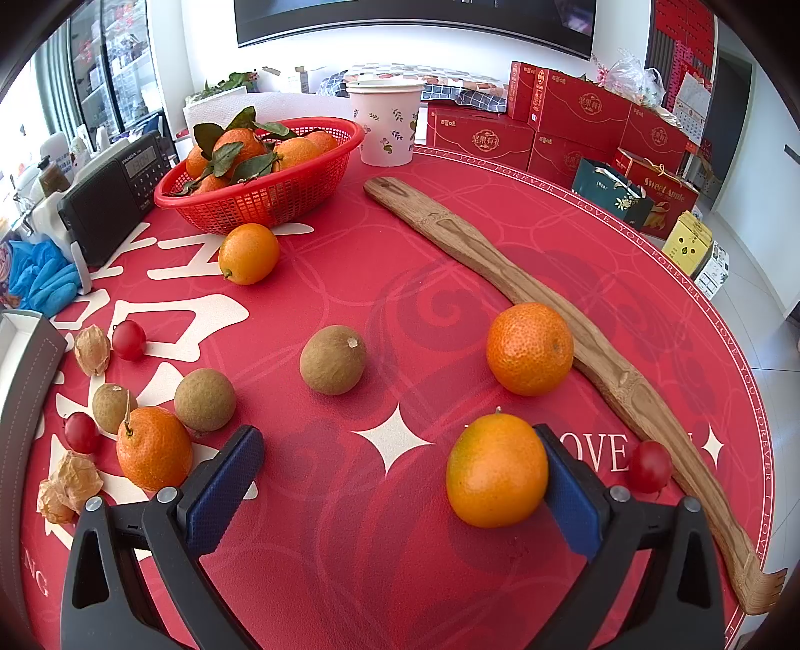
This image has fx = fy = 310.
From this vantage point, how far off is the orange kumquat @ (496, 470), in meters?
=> Roughly 0.078 m.
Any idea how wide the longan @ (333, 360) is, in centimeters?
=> I'd estimate 2.5 cm.
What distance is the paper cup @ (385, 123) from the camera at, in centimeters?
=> Somewhere near 21.4 cm.
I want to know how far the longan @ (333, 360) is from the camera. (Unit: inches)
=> Depth: 4.4 in.
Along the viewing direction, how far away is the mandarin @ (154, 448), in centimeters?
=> 8.1 cm.
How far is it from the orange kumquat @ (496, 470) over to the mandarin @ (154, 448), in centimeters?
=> Straight line: 11.5 cm.
